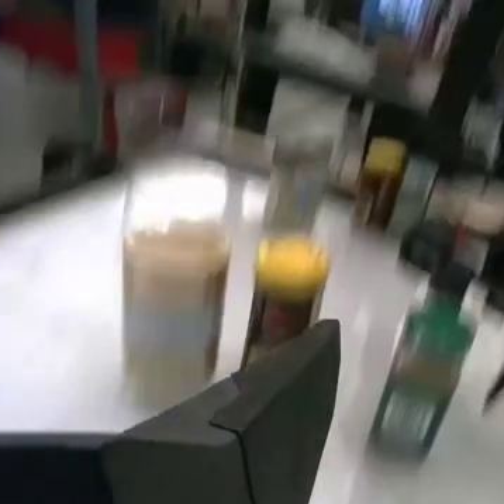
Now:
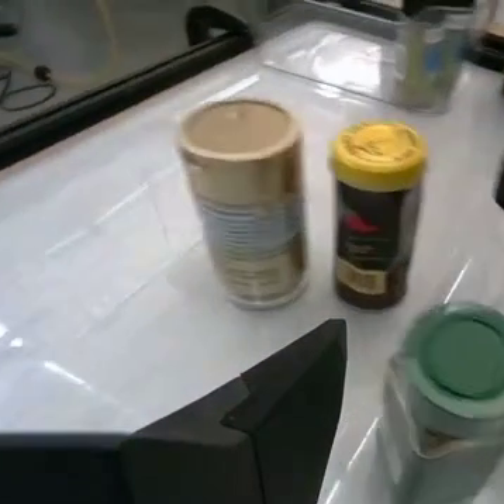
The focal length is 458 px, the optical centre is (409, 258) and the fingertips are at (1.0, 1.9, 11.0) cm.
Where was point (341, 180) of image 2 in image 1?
[265, 280]
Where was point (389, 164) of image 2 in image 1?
[305, 267]
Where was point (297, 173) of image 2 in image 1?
[225, 277]
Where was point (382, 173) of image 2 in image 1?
[300, 274]
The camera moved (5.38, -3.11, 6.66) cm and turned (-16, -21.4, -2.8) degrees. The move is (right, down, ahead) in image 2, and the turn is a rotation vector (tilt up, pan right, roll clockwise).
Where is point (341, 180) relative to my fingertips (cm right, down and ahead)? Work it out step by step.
Same point in image 1: (265, 280)
Lens distortion: small
Without the rotation = (265, 280) rotated by (16, 21.4, 2.8) degrees = (442, 148)
Parallax in x = 442 - 341 = 101 px
Pixels from centre = 442 - 409 = 33 px
Depth = (focal length * move right - pixels from centre * move ahead) / parallax = (458 * 5.38 - 33 * 6.66) / 101 = (2464.04 - 219.78) / 101 = 2244.26 / 101 = 22.2 cm
Right of the camera = (x - centre x) * depth / focal length = (341 - 409) * 22.2 / 458 = -3.3 cm
Down from the camera = (y - centre y) * depth / focal length = (180 - 258) * 22.2 / 458 = -3.8 cm
From the fingertips = (right, down, depth) - fingertips = (-3.3, -3.8, 22.2) - (1.0, 1.9, 11.0) = (-4.3, -5.7, 11.2) cm
Would closing now pinch that exact spot? no
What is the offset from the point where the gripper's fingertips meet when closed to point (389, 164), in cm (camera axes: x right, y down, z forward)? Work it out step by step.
Same point in image 1: (305, 267)
Lens distortion: small
Without the rotation = (305, 267) rotated by (16, 21.4, 2.8) degrees = (482, 135)
Parallax in x = 482 - 389 = 93 px
Pixels from centre = 482 - 409 = 73 px
Depth = (focal length * move right - pixels from centre * move ahead) / parallax = (458 * 5.38 - 73 * 6.66) / 93 = (2464.04 - 486.18) / 93 = 1977.86 / 93 = 21.3 cm
Right of the camera = (x - centre x) * depth / focal length = (389 - 409) * 21.3 / 458 = -0.9 cm
Down from the camera = (y - centre y) * depth / focal length = (164 - 258) * 21.3 / 458 = -4.4 cm
From the fingertips = (right, down, depth) - fingertips = (-0.9, -4.4, 21.3) - (1.0, 1.9, 11.0) = (-1.9, -6.3, 10.3) cm
Would closing now pinch that exact spot? no
